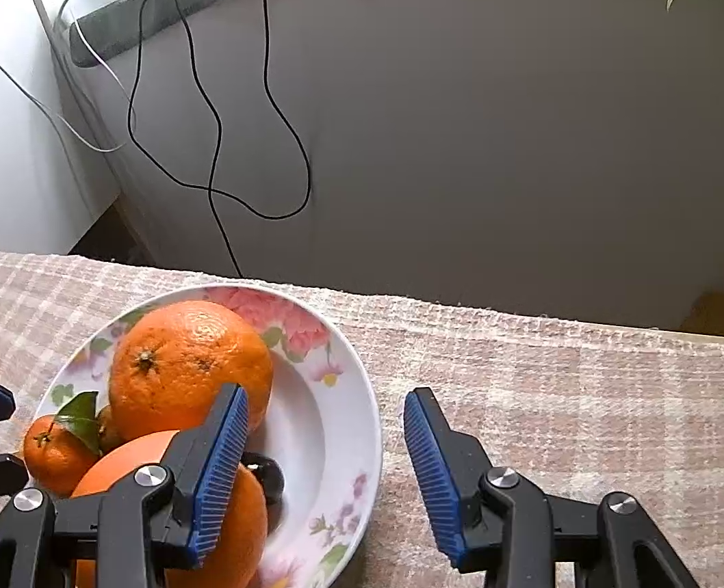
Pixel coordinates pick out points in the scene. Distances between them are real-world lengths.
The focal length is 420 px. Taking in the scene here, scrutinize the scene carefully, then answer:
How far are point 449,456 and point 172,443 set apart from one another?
2.53 inches

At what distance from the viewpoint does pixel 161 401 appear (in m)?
0.139

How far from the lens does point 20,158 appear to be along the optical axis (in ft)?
1.448

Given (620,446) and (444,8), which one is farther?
(444,8)

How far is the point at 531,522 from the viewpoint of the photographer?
0.216 ft

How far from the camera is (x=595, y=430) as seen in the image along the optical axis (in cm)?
16.7

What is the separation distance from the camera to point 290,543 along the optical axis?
136 mm

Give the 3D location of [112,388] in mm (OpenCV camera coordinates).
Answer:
(-101, 40, 149)

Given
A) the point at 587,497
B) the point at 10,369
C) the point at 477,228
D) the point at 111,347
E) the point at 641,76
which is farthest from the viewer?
the point at 477,228

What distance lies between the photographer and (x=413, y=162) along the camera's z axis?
486 millimetres

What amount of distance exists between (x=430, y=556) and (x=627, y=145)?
17.75 inches

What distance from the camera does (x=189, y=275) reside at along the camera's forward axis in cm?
27.8

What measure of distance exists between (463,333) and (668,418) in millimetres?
120

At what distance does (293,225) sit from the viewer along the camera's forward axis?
614 millimetres

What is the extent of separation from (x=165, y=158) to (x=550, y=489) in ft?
2.079

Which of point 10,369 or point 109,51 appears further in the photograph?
point 109,51

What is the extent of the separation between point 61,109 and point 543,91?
674 millimetres

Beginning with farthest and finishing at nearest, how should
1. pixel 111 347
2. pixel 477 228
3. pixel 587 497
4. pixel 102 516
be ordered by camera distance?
pixel 477 228 → pixel 111 347 → pixel 587 497 → pixel 102 516

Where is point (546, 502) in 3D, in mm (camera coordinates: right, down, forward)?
(38, 41, 71)

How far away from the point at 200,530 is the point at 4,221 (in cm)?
61.6

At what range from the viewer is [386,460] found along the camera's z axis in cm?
17.5

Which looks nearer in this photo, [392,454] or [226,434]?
[226,434]

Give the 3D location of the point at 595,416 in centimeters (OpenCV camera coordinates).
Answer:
(11.1, 5.7, 17.2)
